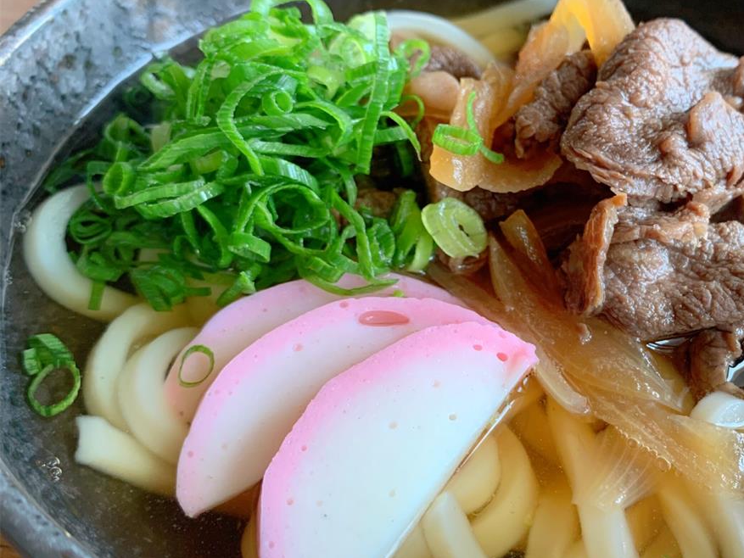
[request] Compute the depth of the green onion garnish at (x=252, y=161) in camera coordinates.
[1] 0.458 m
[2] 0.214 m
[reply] 2
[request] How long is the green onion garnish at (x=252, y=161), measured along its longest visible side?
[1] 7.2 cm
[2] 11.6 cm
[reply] 1
